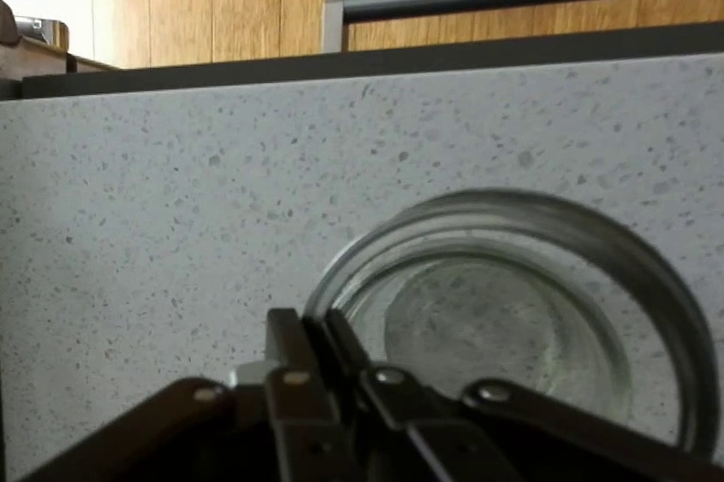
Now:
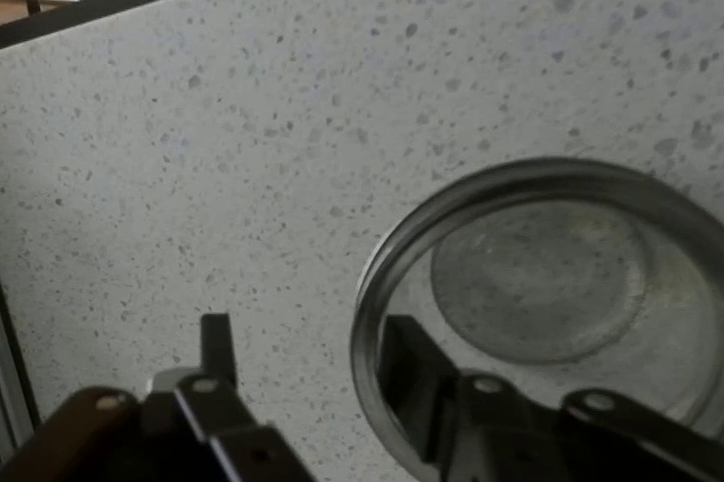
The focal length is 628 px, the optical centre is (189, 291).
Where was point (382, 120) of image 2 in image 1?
[368, 223]
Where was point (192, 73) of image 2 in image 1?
[214, 153]
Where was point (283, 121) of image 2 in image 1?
[285, 208]
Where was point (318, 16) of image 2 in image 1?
[329, 129]
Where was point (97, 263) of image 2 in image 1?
[92, 301]
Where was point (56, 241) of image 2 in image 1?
[59, 274]
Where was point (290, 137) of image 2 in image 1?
[289, 222]
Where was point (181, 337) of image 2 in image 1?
[157, 380]
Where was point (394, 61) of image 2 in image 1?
[385, 178]
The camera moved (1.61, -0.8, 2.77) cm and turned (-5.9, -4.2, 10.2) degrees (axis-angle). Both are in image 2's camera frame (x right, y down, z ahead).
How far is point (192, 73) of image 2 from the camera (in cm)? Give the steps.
In image 1: (214, 153)
Lens distortion: small
Without the rotation = (214, 153) rotated by (5.9, 4.2, -10.2) degrees = (230, 76)
Shift in x = 230 - 192 = 38 px
Pixels from centre = 230 - 189 = 41 px
Depth = (focal length * move right - pixels from centre * move ahead) / shift = (628 * 1.61 - 41 * 2.77) / 38 = (1011.08 - 113.57) / 38 = 897.51 / 38 = 23.6 cm
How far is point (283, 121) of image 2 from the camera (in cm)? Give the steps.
In image 1: (285, 208)
Lens distortion: small
Without the rotation = (285, 208) rotated by (5.9, 4.2, -10.2) degrees = (312, 119)
Shift in x = 312 - 283 = 29 px
Pixels from centre = 312 - 189 = 123 px
Depth = (focal length * move right - pixels from centre * move ahead) / shift = (628 * 1.61 - 123 * 2.77) / 29 = (1011.08 - 340.71) / 29 = 670.37 / 29 = 23.1 cm
